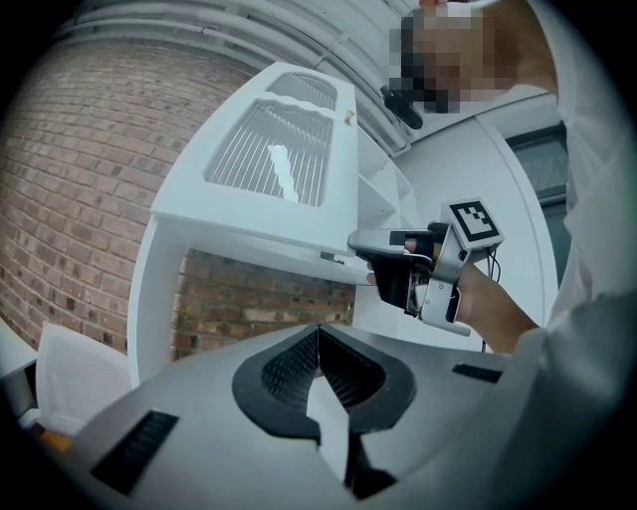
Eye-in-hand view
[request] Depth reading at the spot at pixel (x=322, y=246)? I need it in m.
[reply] About 0.199 m
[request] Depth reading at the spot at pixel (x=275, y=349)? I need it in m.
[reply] About 0.071 m
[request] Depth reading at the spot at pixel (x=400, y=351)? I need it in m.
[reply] About 0.064 m
